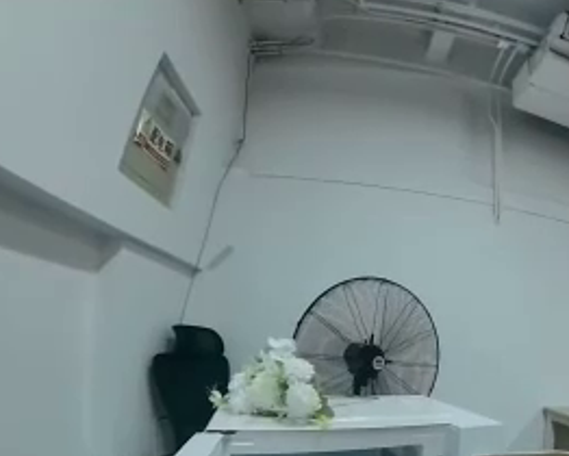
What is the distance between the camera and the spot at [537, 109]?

Estimated at 199 cm.

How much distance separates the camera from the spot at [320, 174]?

Maybe 226 cm.

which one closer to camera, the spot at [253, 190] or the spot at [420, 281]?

The spot at [420, 281] is nearer.

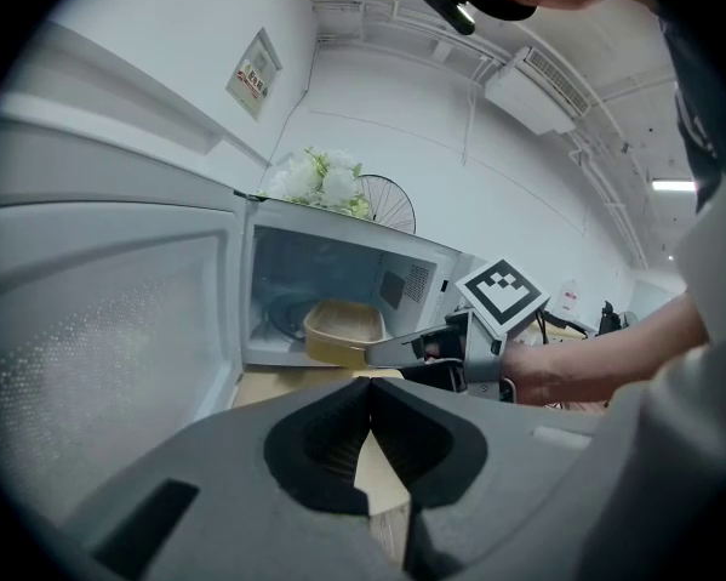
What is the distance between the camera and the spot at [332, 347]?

Estimated at 21 cm.

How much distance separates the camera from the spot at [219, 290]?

Maybe 16 cm.

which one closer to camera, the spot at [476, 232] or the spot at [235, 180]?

The spot at [235, 180] is nearer.

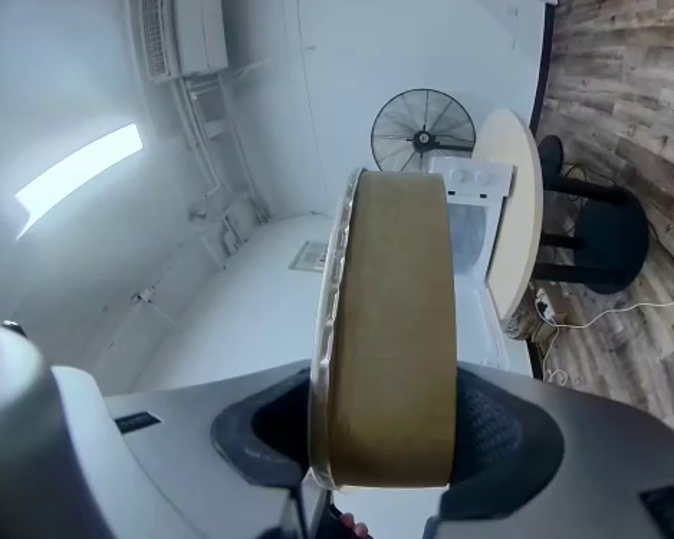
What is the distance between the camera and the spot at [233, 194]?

Estimated at 242 cm.

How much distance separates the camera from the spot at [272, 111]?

Maybe 199 cm.

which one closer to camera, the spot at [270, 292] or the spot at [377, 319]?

The spot at [377, 319] is nearer.

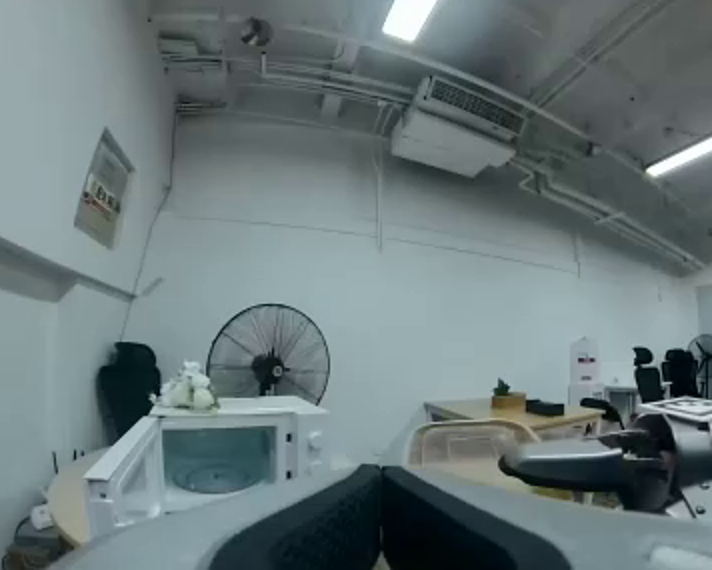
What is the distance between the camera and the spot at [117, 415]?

Estimated at 140 cm.

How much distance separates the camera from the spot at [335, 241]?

Maybe 250 cm.

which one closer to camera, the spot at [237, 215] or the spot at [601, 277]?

The spot at [237, 215] is nearer.

